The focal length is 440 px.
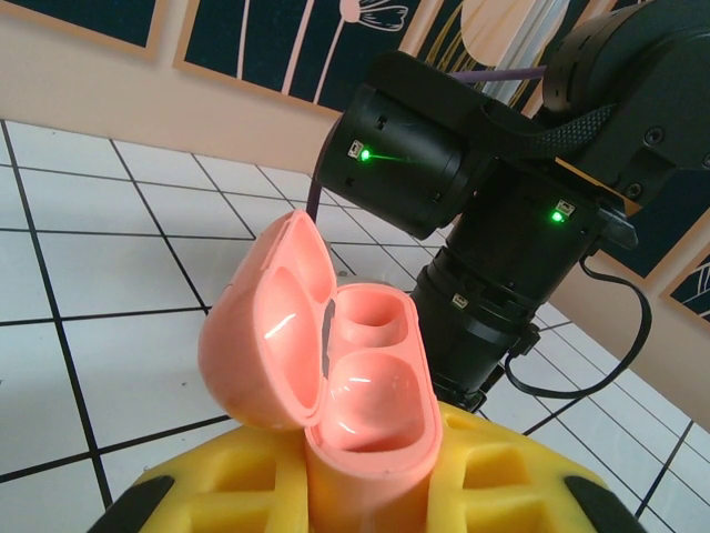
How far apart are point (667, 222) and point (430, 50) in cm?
46.3

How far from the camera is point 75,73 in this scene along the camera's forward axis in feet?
1.49

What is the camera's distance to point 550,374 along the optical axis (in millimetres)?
522

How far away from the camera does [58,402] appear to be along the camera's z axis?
234mm

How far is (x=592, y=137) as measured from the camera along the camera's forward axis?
15.3 centimetres

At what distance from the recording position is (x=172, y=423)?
25.4 centimetres

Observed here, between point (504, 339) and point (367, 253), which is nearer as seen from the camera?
point (504, 339)

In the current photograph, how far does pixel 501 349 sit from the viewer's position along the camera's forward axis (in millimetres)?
208

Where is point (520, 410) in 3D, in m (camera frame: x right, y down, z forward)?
(0.165, 0.139, 0.429)

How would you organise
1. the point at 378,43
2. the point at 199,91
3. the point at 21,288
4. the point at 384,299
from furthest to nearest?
the point at 378,43 > the point at 199,91 > the point at 21,288 > the point at 384,299

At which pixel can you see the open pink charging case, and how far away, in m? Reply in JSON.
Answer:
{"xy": [334, 368], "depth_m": 0.077}

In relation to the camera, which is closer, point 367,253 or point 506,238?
point 506,238

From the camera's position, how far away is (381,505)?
6.3cm

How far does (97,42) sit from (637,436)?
0.72 m

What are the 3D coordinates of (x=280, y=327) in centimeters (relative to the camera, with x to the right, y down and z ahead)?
(-1.1, 0.9, 6.8)

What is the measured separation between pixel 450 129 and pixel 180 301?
0.25 meters

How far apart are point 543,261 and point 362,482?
155mm

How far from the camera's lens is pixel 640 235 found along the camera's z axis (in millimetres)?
703
